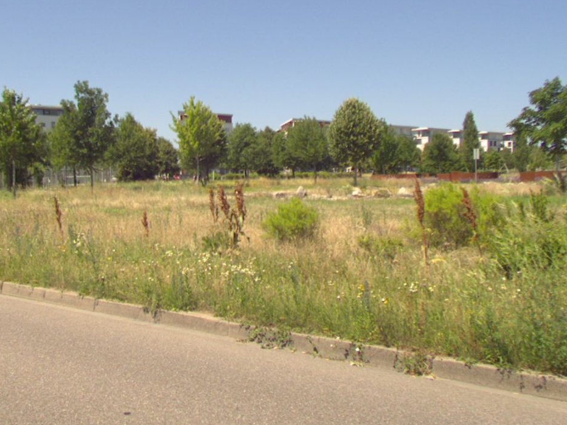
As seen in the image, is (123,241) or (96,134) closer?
(123,241)

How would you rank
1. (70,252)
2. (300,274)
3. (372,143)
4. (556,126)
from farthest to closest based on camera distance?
(372,143), (556,126), (70,252), (300,274)

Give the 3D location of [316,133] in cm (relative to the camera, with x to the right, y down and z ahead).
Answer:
(338, -827, 6632)

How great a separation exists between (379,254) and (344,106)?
47.3m

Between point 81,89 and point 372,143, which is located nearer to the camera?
point 81,89

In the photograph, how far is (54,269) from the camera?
27.3 feet

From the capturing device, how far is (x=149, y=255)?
9820 mm

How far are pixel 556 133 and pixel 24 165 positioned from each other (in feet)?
158

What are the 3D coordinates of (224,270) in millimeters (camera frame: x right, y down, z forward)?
(-758, 710, 7650)

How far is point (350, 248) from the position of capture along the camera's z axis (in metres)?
9.64

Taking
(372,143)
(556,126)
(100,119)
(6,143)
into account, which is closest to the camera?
(6,143)

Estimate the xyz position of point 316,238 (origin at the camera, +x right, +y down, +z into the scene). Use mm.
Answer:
(419, 349, 8601)

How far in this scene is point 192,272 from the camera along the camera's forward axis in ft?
26.4

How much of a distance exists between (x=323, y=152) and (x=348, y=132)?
12629 mm

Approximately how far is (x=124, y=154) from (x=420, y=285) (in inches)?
2776

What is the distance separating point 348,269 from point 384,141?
156 ft

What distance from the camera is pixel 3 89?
84.0 ft

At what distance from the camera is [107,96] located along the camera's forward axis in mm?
49019

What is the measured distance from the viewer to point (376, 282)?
7409 millimetres

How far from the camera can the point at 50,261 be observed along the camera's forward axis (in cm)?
911

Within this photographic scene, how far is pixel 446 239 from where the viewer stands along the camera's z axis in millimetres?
9335

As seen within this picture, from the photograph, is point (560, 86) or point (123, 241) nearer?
point (123, 241)

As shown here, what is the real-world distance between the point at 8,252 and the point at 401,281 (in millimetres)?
6767
